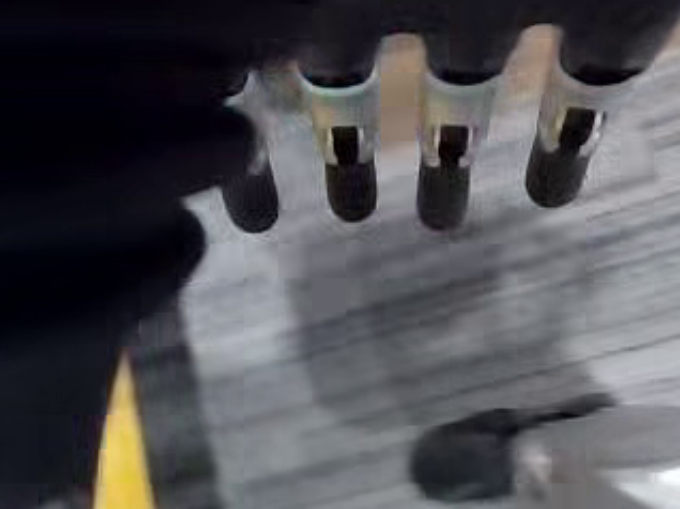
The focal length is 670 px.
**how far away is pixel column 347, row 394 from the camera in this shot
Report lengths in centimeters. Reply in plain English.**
The distance from the camera to pixel column 347, row 394 is 60.1 cm.

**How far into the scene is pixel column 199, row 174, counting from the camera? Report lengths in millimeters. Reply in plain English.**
Seen from the camera, pixel column 199, row 174 lies at a depth of 69 mm.

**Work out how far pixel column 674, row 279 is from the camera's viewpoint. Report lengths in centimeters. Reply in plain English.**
The range from the camera to pixel column 674, row 279 is 54.4 cm.

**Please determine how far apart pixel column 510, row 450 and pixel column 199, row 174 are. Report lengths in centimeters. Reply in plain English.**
Pixel column 510, row 450 and pixel column 199, row 174 are 54.2 cm apart.

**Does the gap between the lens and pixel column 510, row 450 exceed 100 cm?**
No

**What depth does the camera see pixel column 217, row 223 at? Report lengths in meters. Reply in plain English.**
In camera coordinates, pixel column 217, row 223 has a depth of 0.651 m.

